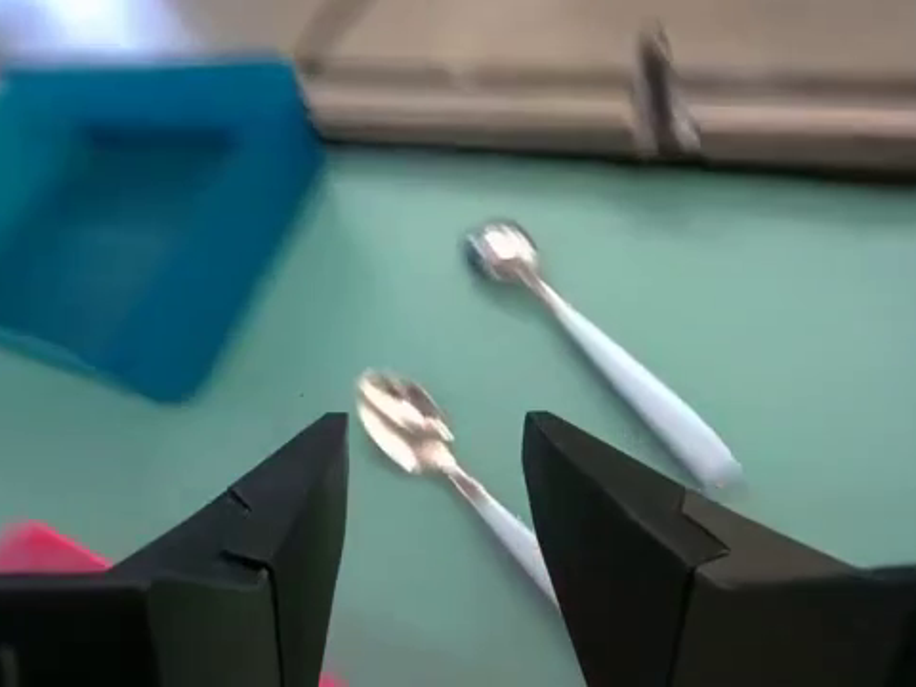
Question: To drag the blue bin near (79,229) toward the centre of the photo, which way should it be pulled, left or right?
Answer: Right

Question: Suppose you stand behind the camera facing the same way. Which shoulder, left or right, is the blue bin near (79,229) closer to?
Answer: Left

